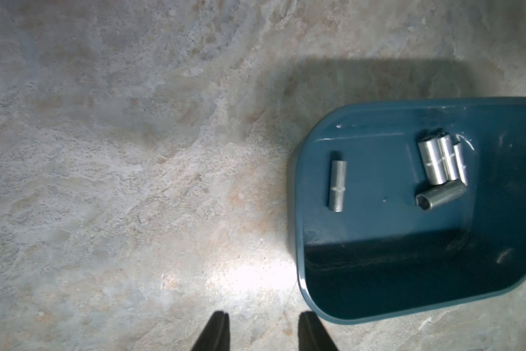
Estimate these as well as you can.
Prompt: Please say distance from gripper finger tip until the thin socket seen at column 338, row 166.
[1] 84 mm [2] 161 mm [3] 589 mm [4] 308 mm
Response: [2] 161 mm

